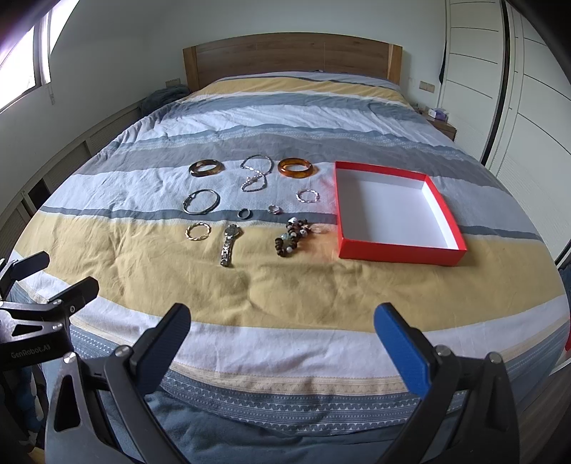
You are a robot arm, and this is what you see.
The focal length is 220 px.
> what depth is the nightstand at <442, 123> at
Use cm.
Around 128.1 cm
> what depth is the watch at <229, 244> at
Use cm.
Around 30.7 cm
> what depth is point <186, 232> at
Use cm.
Around 32.8 cm
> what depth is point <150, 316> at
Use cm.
Around 23.0 cm
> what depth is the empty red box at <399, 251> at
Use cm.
Around 26.4 cm
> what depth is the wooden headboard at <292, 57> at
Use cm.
Around 131.7 cm
